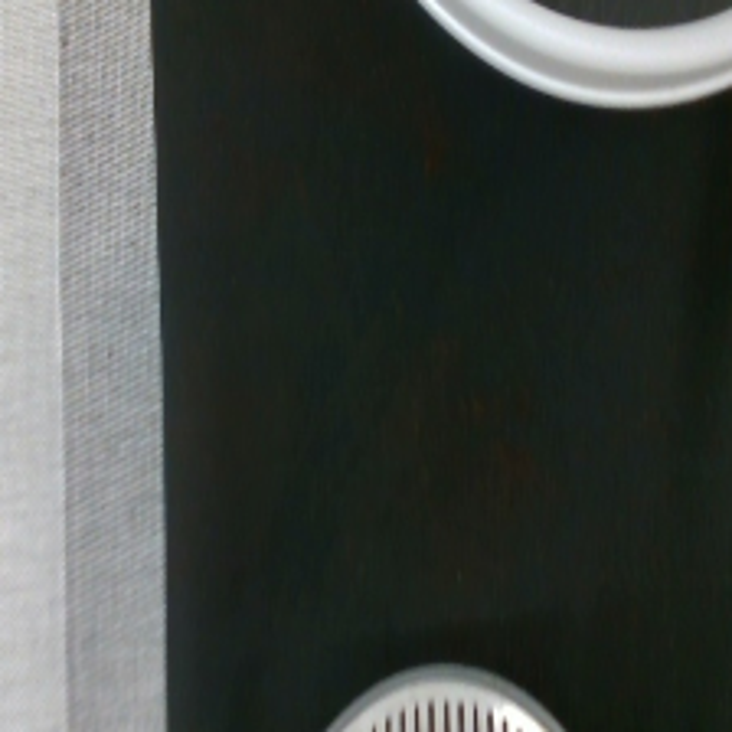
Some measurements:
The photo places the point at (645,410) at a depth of 35 centimetres.
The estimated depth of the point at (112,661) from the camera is 34 centimetres.
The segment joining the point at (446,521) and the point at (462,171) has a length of 10 centimetres.
